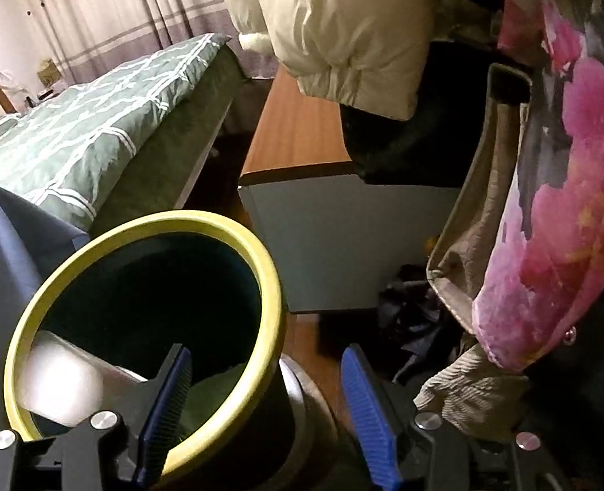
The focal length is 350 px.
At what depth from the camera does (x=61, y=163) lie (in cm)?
79.9

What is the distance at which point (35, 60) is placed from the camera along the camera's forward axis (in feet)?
7.840

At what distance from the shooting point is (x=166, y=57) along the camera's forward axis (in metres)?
1.600

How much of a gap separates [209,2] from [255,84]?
813 mm

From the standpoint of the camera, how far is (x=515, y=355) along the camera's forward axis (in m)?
0.132

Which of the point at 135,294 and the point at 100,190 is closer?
the point at 135,294

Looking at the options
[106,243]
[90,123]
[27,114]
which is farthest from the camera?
[27,114]

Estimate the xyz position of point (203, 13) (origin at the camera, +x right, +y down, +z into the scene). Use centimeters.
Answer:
(-72.3, -187.5, 229.6)

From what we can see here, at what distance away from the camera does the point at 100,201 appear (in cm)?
75.8

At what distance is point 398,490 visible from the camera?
0.194 feet

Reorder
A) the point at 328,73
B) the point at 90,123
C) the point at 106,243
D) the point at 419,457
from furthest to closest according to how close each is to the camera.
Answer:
the point at 90,123 > the point at 106,243 > the point at 328,73 > the point at 419,457

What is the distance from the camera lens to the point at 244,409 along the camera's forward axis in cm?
16.3

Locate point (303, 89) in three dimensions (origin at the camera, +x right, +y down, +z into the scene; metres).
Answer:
(0.003, -0.108, 0.228)

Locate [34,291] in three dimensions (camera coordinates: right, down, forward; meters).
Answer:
(-0.314, 0.051, 0.326)

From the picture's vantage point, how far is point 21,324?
0.743 feet

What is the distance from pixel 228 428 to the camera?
0.157 m

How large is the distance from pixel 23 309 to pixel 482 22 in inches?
18.25

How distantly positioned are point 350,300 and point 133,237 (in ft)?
1.785

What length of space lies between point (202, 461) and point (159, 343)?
217mm

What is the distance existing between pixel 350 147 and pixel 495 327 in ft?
0.857

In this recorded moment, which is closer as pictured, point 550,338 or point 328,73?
point 550,338

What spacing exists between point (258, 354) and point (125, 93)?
4.689 ft
